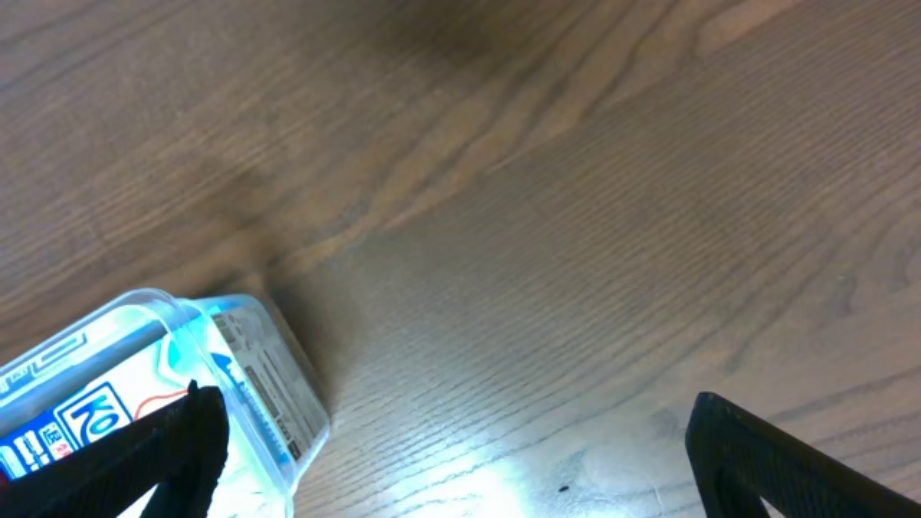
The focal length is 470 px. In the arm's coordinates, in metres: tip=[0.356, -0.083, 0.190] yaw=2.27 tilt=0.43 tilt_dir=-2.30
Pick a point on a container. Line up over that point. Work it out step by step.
Container: at (117, 366)
Where the gripper would land: (478, 313)
Offset right in the image ~ -0.217 m
Offset up in the image ~ -0.032 m
Image right, in the arm's axes = (cos(yaw), sin(yaw)) = (cos(2.27), sin(2.27)) = (-0.644, 0.765)
Image up, in the arm's axes = (-sin(yaw), cos(yaw)) = (-0.765, -0.644)
Move = offset right * image right + offset up * image up = -0.217 * (-0.644, 0.765) + (-0.032) * (-0.765, -0.644) = (0.164, -0.145) m
New position = tip + move = (0.356, -0.083) + (0.164, -0.145) = (0.520, -0.228) m
Distance to move = sqrt(0.164**2 + (-0.145)**2) = 0.219 m
Lined up before the move (within 0.02 m)? 0.219 >= 0.02, so no
